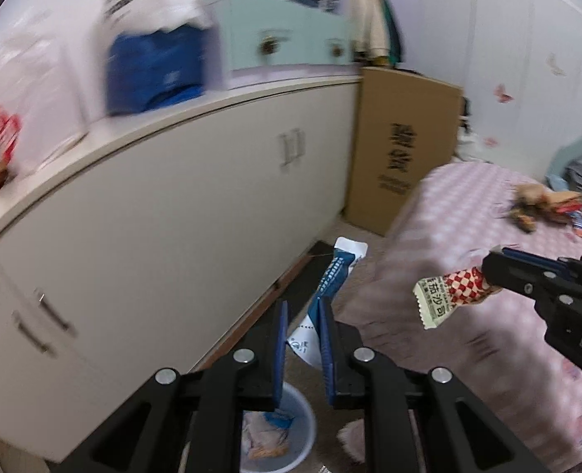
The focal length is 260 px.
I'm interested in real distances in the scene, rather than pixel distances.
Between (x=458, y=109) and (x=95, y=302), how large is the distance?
1.27 metres

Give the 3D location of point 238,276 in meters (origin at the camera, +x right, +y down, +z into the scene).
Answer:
(-0.163, 0.124, 0.769)

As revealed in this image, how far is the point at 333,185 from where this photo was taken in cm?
113.5

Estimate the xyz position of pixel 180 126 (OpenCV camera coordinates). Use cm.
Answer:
(-20.9, -20.6, 41.3)

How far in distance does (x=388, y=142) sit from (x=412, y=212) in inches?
34.64

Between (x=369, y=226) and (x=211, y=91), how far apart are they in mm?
1032

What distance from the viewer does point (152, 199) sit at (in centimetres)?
42.3

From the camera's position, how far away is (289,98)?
63.9 centimetres

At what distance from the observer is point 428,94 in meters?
0.79

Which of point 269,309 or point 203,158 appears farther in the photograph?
point 269,309

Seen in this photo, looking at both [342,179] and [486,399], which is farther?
[342,179]

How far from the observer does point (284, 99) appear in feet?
2.05

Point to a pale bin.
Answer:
(299, 441)

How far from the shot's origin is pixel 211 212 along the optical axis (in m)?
0.57

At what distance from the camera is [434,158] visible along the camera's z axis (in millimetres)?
936

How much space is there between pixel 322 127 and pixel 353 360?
891mm

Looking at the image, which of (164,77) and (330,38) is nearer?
(164,77)

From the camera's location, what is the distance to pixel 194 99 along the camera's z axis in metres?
0.52
